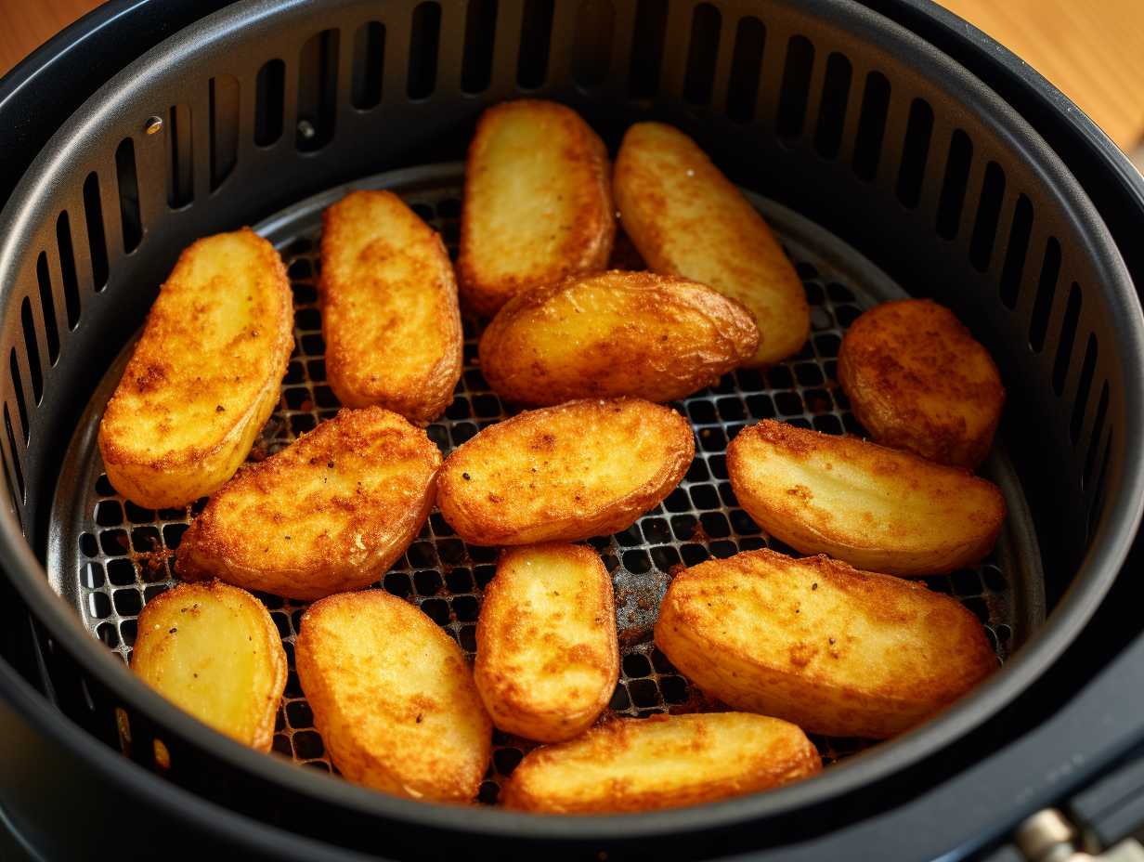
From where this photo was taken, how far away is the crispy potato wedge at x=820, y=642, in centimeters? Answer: The crispy potato wedge at x=820, y=642 sits about 48.0 centimeters away.
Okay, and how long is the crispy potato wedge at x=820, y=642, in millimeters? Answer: Best guess, 72 millimeters.
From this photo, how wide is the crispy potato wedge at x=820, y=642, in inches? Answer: Around 1.4 inches across.
